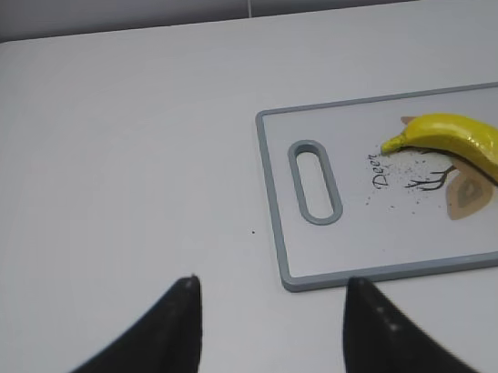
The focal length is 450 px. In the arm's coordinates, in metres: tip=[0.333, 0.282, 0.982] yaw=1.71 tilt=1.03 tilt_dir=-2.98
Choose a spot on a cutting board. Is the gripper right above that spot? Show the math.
Cutting board: at (411, 212)
Spot straight below the gripper: below the image
Error right in the image ≈ 0.121 m
Error up in the image ≈ 0.192 m
Image right, in the arm's axes = (cos(yaw), sin(yaw)) = (cos(1.71), sin(1.71)) = (-0.139, 0.990)
Image up, in the arm's axes = (-sin(yaw), cos(yaw)) = (-0.990, -0.139)
Move = error right * image right + error up * image up = 0.121 * (-0.139, 0.990) + 0.192 * (-0.990, -0.139) = (-0.207, 0.093) m
Target = tip + move = (0.333, 0.282) + (-0.207, 0.093) = (0.126, 0.375) m
Distance to move = sqrt((-0.207)^2 + 0.093^2) = 0.227 m
Lined up (within 0.02 m)? 0.227 >= 0.02, so no
